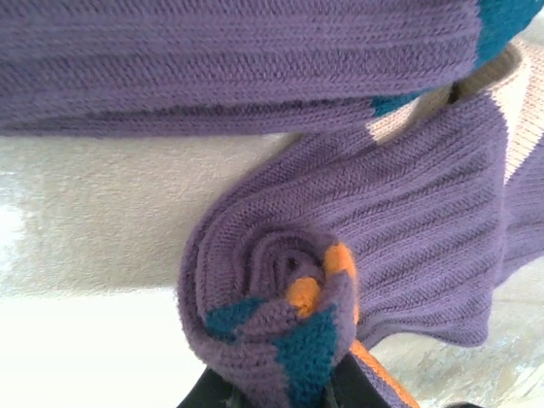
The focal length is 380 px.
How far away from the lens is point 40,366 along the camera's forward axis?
0.101 metres

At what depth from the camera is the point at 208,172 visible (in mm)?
95

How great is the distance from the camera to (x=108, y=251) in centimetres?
9.4

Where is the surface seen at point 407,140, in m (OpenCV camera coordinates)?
(0.036, -0.017, 0.099)

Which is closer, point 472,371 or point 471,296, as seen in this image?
point 471,296

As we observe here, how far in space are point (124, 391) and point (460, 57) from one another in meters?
0.126

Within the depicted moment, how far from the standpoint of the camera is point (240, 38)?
71 mm

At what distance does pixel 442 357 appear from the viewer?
0.171 m

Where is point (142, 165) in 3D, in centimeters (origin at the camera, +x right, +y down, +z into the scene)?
(-3.0, -0.9, 8.9)

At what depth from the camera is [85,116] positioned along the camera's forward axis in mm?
74

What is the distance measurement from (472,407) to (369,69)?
0.396ft

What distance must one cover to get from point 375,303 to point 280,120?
71 millimetres

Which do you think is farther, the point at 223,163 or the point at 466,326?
the point at 466,326

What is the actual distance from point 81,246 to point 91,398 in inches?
2.06

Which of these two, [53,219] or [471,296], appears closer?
[53,219]

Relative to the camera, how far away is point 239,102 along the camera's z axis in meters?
0.078

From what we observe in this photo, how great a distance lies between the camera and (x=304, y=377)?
2.51 inches
